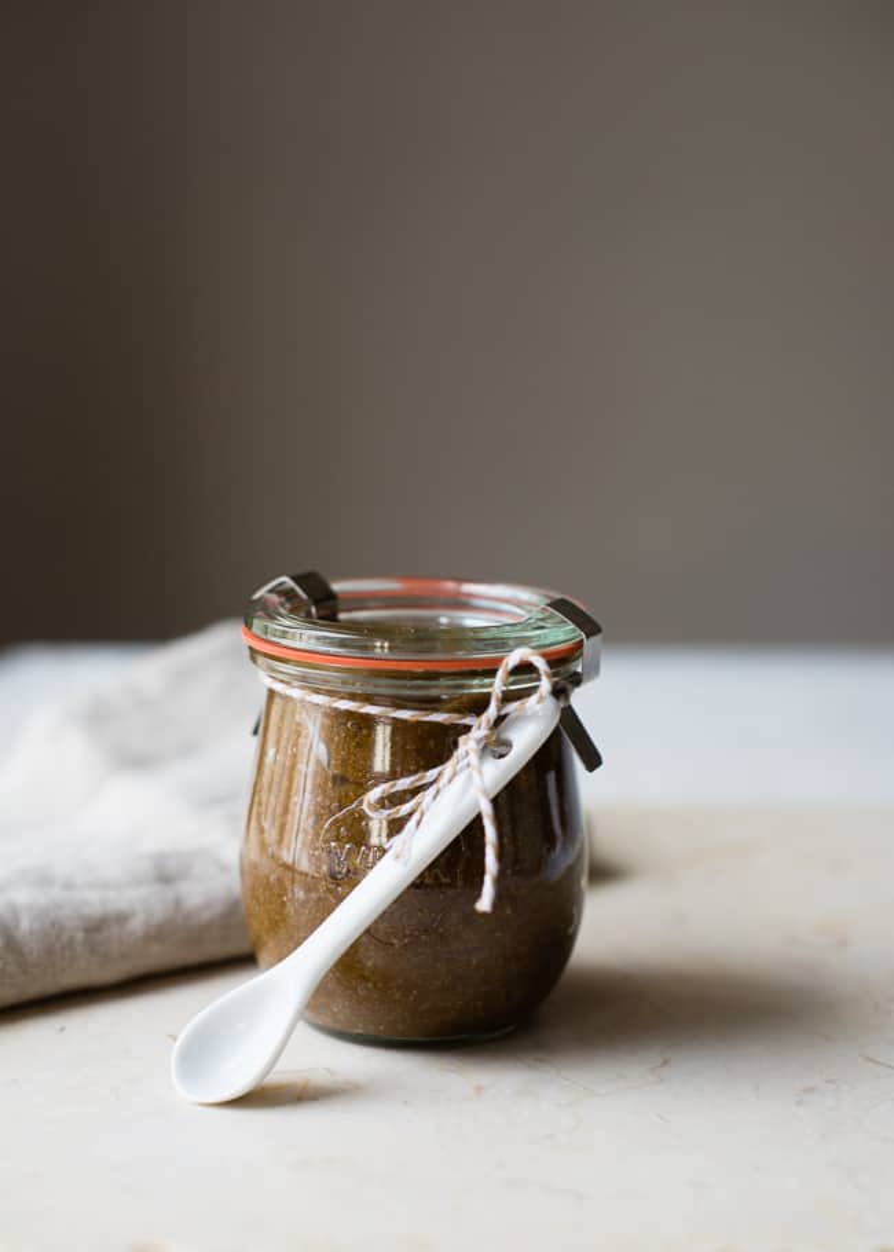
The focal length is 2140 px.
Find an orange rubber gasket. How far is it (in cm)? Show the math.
Location: (396, 662)
Endpoints: (242, 637), (578, 651)
Span in pixels = √((578 − 242)² + (651 − 637)²) = 336 px
Physical span ≈ 6.6 cm
Distance from the camera = focal length × physical span / span in pixels = 2140 × 6.6 / 336 = 42.0 cm
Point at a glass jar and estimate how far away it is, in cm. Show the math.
Location: (362, 751)
Endpoints: (374, 582), (444, 1036)
Span in pixels = √((444 − 374)² + (1036 − 582)²) = 459 px
Physical span ≈ 9.3 cm
Distance from the camera = focal length × physical span / span in pixels = 2140 × 9.3 / 459 = 43.4 cm
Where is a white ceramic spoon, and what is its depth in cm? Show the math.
Location: (292, 983)
Endpoints: (184, 1098), (556, 702)
Span in pixels = √((556 − 184)² + (1098 − 702)²) = 543 px
Physical span ≈ 10.7 cm
Distance from the camera = focal length × physical span / span in pixels = 2140 × 10.7 / 543 = 42.2 cm
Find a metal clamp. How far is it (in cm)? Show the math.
Location: (585, 630)
Endpoints: (564, 596), (597, 673)
Span in pixels = √((597 − 564)² + (673 − 596)²) = 84 px
Physical span ≈ 1.7 cm
Distance from the camera = focal length × physical span / span in pixels = 2140 × 1.7 / 84 = 43.3 cm
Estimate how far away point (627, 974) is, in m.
0.493
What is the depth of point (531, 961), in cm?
44.0
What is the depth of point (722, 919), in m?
0.531
